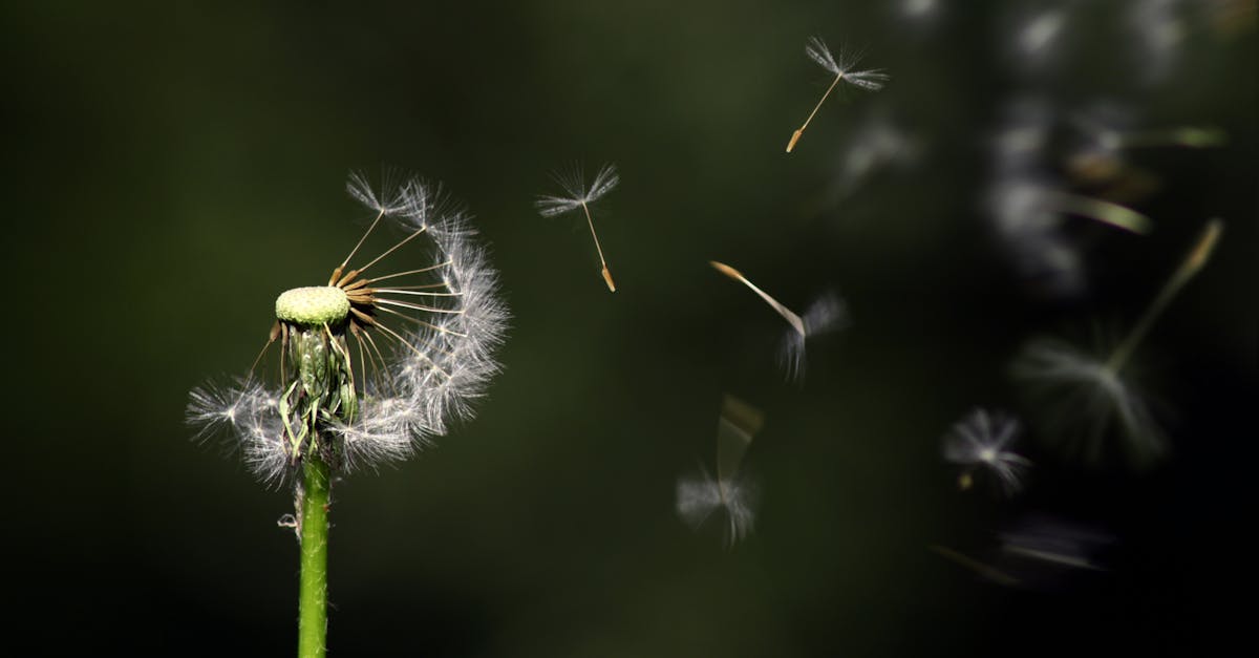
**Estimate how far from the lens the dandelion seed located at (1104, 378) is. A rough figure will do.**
0.09 metres.

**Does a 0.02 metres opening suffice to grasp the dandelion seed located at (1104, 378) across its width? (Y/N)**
Y.

